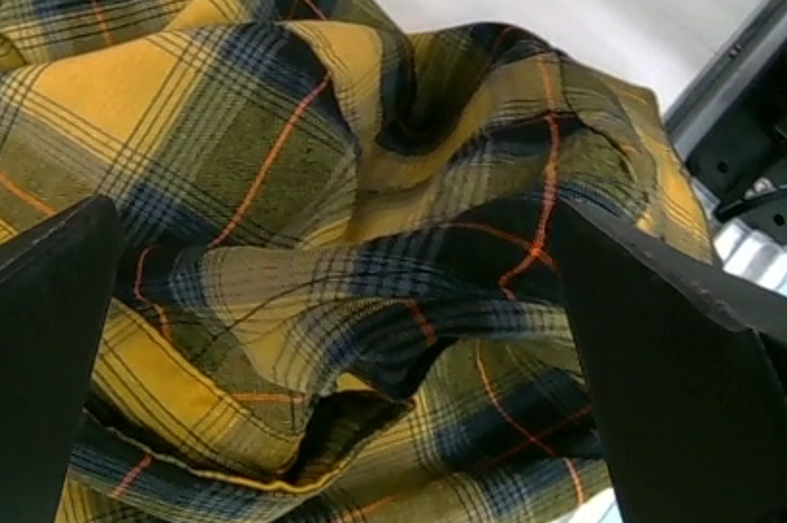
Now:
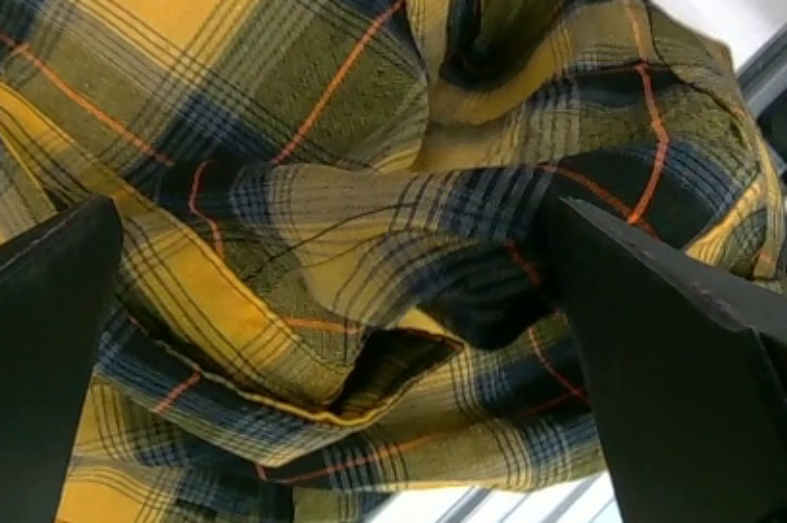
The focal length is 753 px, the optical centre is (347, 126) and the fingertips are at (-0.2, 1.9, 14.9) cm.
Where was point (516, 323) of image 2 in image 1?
[413, 383]
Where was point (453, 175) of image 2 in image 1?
[357, 246]
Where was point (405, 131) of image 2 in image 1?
[334, 204]
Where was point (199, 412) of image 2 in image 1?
[155, 493]
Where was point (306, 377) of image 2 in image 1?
[258, 449]
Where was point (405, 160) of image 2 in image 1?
[335, 231]
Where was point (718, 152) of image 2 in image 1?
[606, 187]
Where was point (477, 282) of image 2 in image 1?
[384, 346]
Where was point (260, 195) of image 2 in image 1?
[196, 280]
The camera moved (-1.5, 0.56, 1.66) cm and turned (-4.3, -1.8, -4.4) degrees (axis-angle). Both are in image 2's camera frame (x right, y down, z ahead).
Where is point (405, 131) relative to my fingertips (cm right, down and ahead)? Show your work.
Match in image 1: (334, 204)
Lens distortion: small
With the camera's turn undone = (334, 204) rotated by (4.3, 1.8, 4.4) degrees = (354, 147)
Disparity in x = 354 − 405 = -51 px
Pixels from centre = 354 − 347 = 7 px
Depth = (focal length × move right − pixels from centre × move ahead) / disparity = (753 × (-1.5) − 7 × 1.66) / (-51) = (-1129.5 − 11.62) / (-51) = -1141.12 / (-51) = 22.4 cm
Right of the camera = (x − centre x) × depth / focal length = (405 − 347) × 22.4 / 753 = 1.7 cm
Down from the camera = (y − centre y) × depth / focal length = (131 − 126) × 22.4 / 753 = 0.1 cm
From the fingertips = (right, down, depth) − fingertips = (1.7, 0.1, 22.4) − (-0.2, 1.9, 14.9) = (1.9, -1.8, 7.5) cm
Would the fingertips close on that exact spot? no
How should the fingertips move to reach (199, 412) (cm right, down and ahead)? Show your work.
Match in image 1: (155, 493)
Lens distortion: small
With the camera's turn undone = (155, 493) rotated by (4.3, 1.8, 4.4) degrees = (161, 409)
Disparity in x = 161 − 199 = -38 px
Pixels from centre = 161 − 347 = -186 px
Depth = (focal length × move right − pixels from centre × move ahead) / disparity = (753 × (-1.5) − (-186) × 1.66) / (-38) = (-1129.5 − (-308.76)) / (-38) = -820.74 / (-38) = 21.6 cm
Right of the camera = (x − centre x) × depth / focal length = (199 − 347) × 21.6 / 753 = -4.2 cm
Down from the camera = (y − centre y) × depth / focal length = (412 − 126) × 21.6 / 753 = 8.2 cm
From the fingertips = (right, down, depth) − fingertips = (-4.2, 8.2, 21.6) − (-0.2, 1.9, 14.9) = (-4.0, 6.3, 6.7) cm
Would the fingertips close on that exact spot? no
